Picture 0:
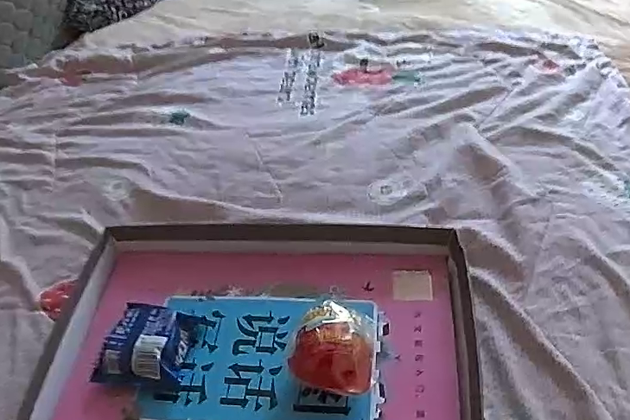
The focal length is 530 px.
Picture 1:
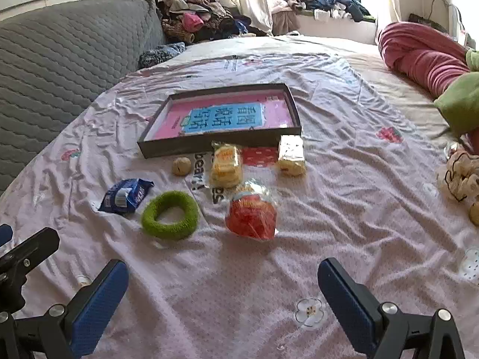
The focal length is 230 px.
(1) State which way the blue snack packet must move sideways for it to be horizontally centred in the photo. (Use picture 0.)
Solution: right
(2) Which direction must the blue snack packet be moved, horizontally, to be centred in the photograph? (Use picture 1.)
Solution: right
